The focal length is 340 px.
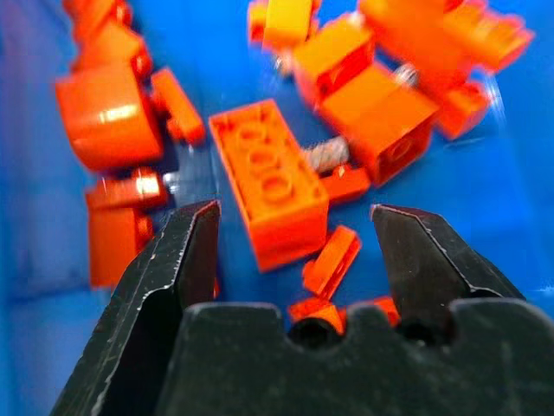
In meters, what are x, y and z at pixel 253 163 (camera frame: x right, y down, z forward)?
(-0.007, -0.017, 0.131)

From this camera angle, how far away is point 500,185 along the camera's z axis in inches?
6.49

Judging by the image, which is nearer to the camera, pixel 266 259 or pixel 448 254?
pixel 448 254

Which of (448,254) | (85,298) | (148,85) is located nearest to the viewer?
(448,254)

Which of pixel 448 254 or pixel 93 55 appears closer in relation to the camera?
pixel 448 254

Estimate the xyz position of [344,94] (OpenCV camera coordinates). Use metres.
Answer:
(0.030, -0.047, 0.143)

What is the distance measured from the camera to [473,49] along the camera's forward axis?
12.7cm

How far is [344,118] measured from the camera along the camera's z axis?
0.139m

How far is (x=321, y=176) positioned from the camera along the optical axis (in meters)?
0.149

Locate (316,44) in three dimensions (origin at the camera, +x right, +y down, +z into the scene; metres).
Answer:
(0.018, -0.067, 0.140)

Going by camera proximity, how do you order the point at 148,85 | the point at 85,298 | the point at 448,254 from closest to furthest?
1. the point at 448,254
2. the point at 85,298
3. the point at 148,85

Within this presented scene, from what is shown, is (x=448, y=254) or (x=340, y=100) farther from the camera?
(x=340, y=100)

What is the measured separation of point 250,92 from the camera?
16.6 centimetres

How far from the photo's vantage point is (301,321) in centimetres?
6.1

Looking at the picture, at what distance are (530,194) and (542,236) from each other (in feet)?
0.065

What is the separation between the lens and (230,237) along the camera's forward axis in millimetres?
150

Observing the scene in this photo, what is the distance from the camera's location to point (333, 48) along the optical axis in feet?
0.452

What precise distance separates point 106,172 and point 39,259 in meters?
0.046

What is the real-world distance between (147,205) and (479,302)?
12.2 centimetres

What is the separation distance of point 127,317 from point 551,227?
6.97 inches

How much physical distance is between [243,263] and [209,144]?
0.057 meters

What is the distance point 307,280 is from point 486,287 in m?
0.080

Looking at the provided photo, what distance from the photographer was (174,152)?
0.155 m
